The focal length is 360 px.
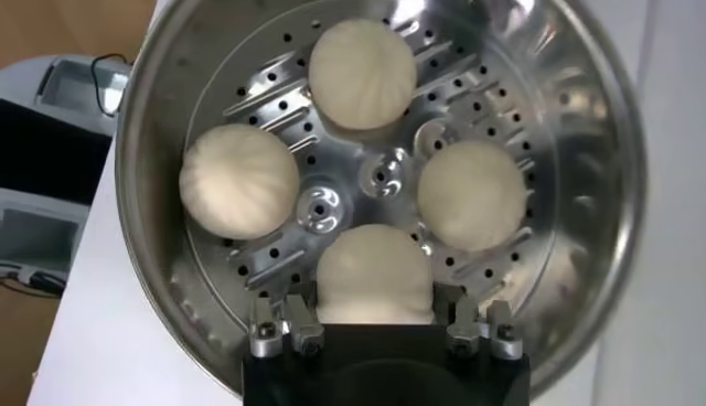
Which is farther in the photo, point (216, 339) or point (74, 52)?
point (74, 52)

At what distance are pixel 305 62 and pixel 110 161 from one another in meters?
0.27

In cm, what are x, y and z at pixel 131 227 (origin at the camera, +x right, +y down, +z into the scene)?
(-11.5, 1.2, 18.4)

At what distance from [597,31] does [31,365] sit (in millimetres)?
1428

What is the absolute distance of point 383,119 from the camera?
0.811 feet

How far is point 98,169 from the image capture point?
0.82 metres

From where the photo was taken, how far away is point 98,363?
37.3cm

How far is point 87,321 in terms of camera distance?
377 millimetres

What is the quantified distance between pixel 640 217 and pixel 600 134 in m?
0.06

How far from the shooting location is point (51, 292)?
2.769ft

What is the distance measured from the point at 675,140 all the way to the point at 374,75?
0.43m

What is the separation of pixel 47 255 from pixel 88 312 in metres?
0.63

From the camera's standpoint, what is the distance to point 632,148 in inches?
8.31

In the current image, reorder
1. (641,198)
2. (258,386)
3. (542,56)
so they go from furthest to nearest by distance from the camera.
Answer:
(542,56)
(641,198)
(258,386)

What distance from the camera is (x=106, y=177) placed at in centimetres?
39.5

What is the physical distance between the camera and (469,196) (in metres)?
0.23

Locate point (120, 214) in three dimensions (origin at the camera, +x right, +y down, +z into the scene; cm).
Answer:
(-12.0, 0.5, 18.2)

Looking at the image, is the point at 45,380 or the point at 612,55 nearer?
the point at 612,55

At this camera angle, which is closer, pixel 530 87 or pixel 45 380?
pixel 530 87

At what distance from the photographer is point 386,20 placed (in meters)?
0.28

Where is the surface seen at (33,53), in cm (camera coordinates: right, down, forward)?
(-93.7, -43.7, 104.0)

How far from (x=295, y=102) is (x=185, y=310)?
0.16 m

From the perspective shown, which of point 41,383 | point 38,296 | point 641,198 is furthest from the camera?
point 38,296
